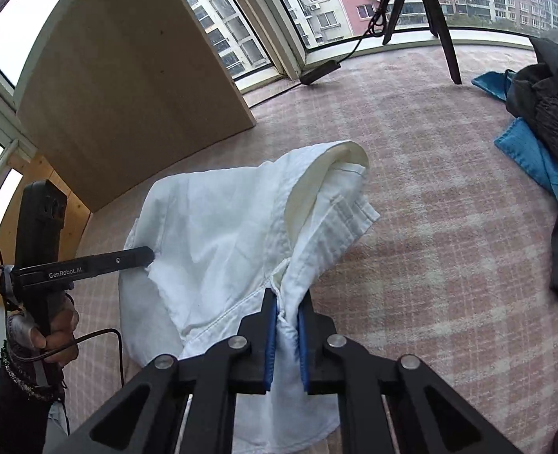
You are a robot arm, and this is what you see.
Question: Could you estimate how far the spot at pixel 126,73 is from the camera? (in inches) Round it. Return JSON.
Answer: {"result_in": 10}

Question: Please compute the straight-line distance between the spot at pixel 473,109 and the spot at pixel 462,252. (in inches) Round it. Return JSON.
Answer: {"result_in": 8}

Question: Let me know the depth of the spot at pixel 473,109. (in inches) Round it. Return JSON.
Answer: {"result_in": 8}

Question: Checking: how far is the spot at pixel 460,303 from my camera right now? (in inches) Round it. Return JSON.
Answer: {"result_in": 5}

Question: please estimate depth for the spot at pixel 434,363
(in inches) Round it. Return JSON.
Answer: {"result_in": 5}

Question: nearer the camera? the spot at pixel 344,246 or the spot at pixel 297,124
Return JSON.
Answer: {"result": "spot at pixel 344,246"}

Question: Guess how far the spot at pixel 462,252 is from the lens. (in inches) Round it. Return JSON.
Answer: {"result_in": 6}

